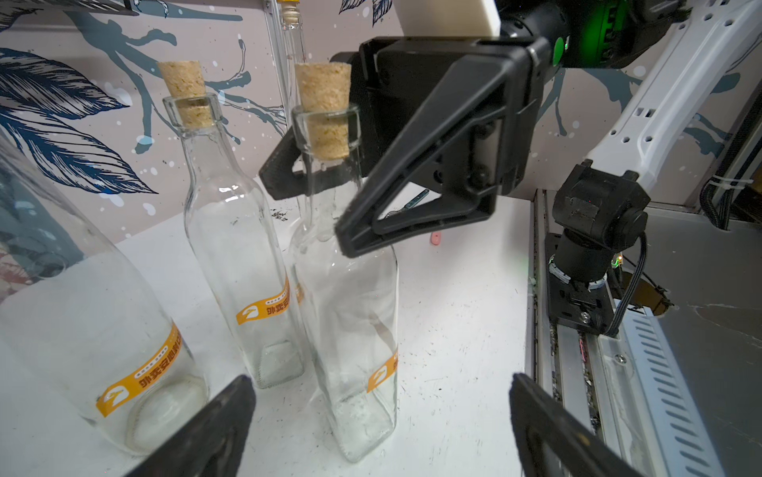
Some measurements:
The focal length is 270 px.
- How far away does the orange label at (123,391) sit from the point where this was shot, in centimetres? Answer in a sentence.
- The orange label at (123,391) is at a depth of 19.1 centimetres.
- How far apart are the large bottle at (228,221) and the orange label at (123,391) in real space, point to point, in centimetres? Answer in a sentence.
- The large bottle at (228,221) and the orange label at (123,391) are 13.8 centimetres apart.
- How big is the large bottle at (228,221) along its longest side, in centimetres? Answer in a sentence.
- Based on the photo, the length of the large bottle at (228,221) is estimated at 25.3 centimetres.
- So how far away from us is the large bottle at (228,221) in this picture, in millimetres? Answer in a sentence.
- Relative to the camera, the large bottle at (228,221) sits at a depth of 188 millimetres.
